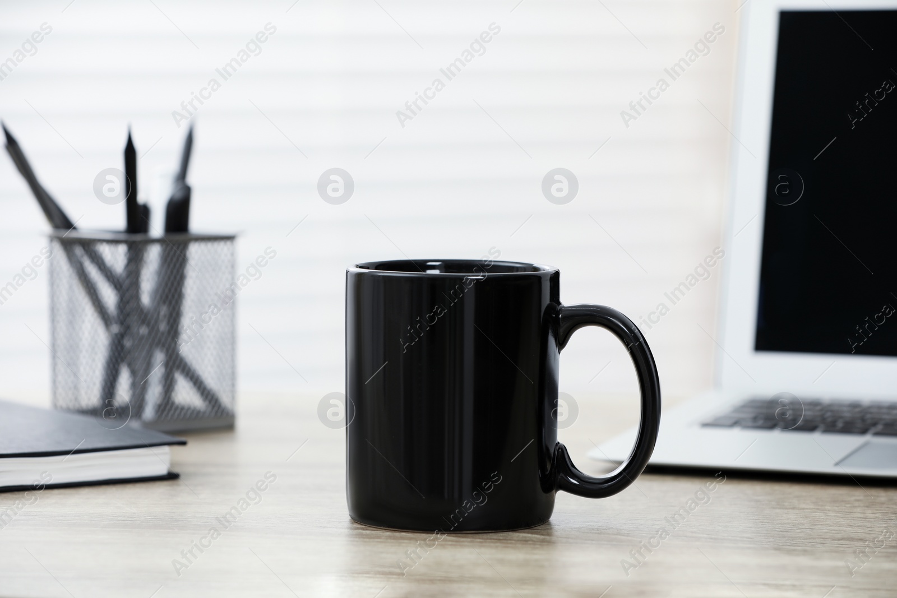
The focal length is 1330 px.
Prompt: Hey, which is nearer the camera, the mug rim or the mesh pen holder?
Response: the mug rim

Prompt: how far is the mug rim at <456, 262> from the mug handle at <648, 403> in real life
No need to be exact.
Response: approximately 99 mm

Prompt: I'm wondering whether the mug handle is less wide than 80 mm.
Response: yes

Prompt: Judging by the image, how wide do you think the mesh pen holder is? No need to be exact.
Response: approximately 100 mm

